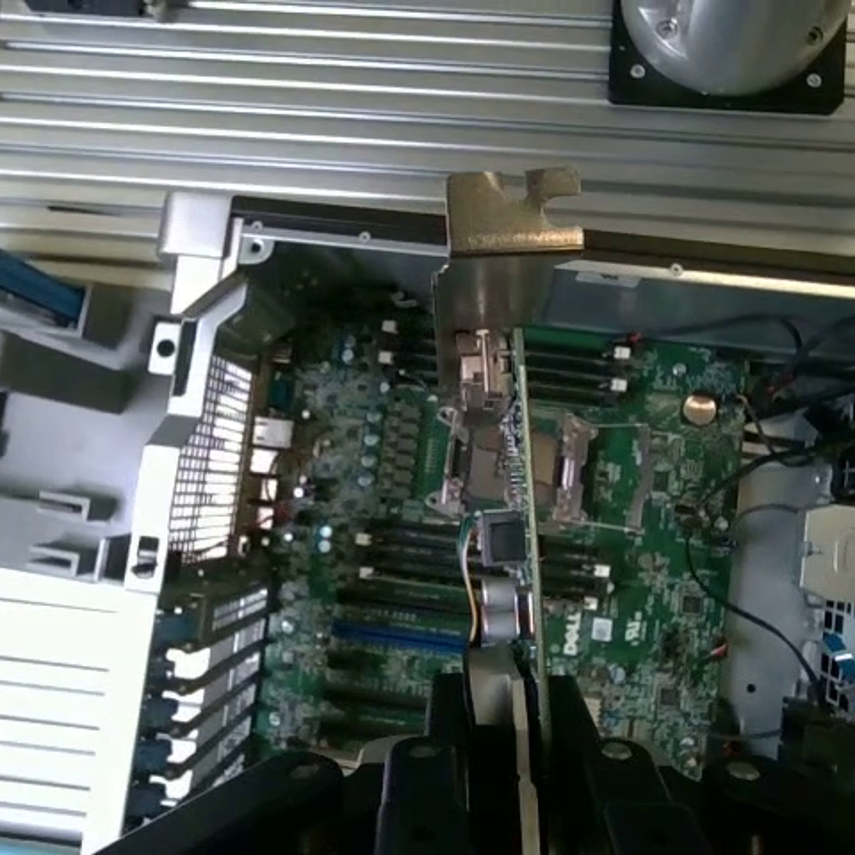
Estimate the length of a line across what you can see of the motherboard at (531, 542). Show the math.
True span: about 27.1 cm
Edges: (253, 523), (685, 554)
Apparent span = sqrt((685 - 253)^2 + (554 - 523)^2) = 433 px
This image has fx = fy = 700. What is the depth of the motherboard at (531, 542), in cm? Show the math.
Distance = focal length * true span / apparent span = 700 * 27.1 / 433 = 43.8 cm
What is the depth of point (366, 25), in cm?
50.8
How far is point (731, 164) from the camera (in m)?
0.478
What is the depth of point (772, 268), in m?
0.300
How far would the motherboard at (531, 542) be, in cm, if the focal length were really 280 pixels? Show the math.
Distance = focal length * true span / apparent span = 280 * 27.1 / 433 = 17.5 cm
